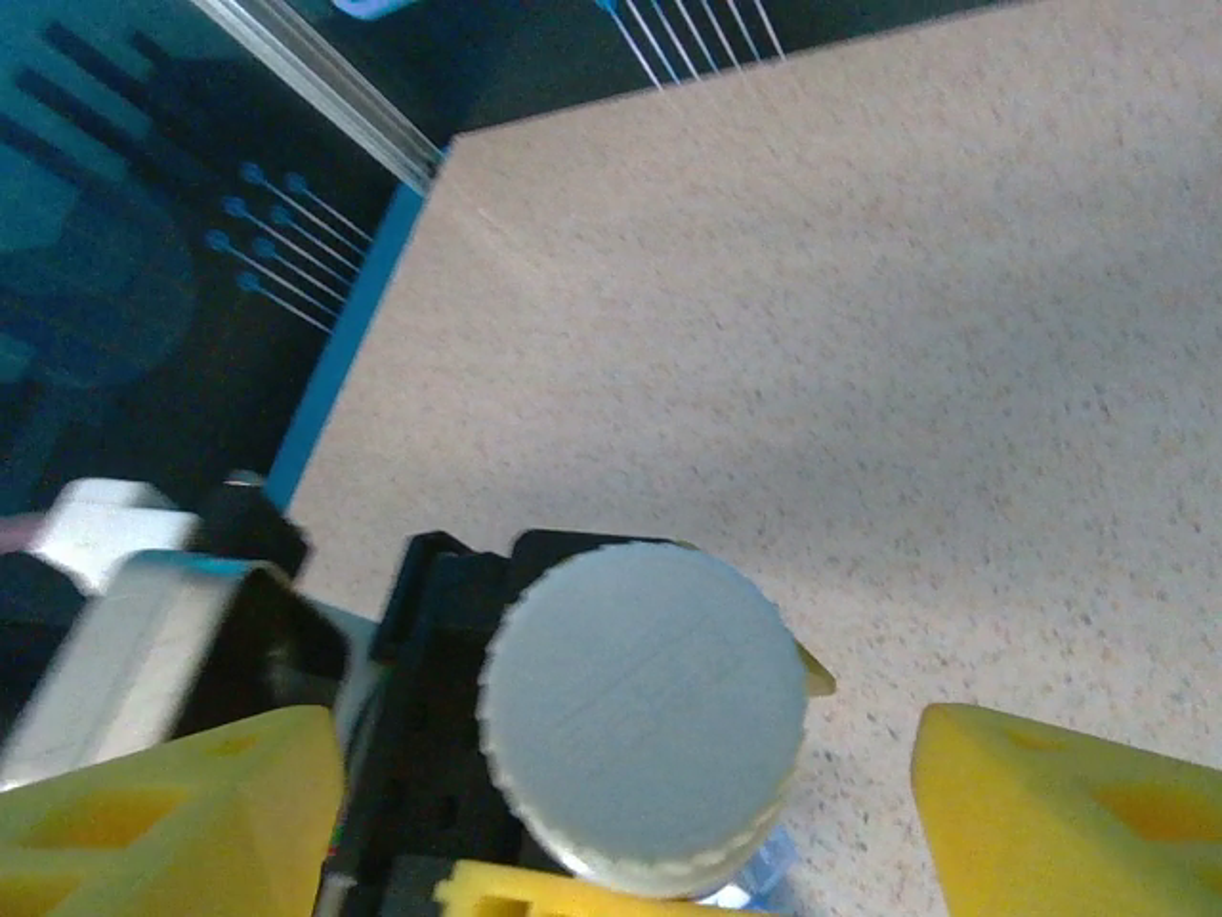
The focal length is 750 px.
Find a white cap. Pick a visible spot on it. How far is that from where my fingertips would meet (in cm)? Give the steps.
Where the fingertips would meet: pixel (624, 744), depth: about 9.3 cm
White cap: pixel (642, 696), depth: about 9.6 cm
Ahead = object depth - fingertip depth = 9.6 - 9.3 = 0.3 cm
Right of the fingertips: about 0.2 cm
Down from the fingertips: about -0.5 cm
Straight-line distance = sqrt(ahead^2 + right^2 + down^2) = sqrt(0.3^2 + 0.2^2 + (-0.5)^2) = 0.6 cm
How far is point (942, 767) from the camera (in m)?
0.086
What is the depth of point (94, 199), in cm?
59.9
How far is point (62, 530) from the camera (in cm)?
14.0
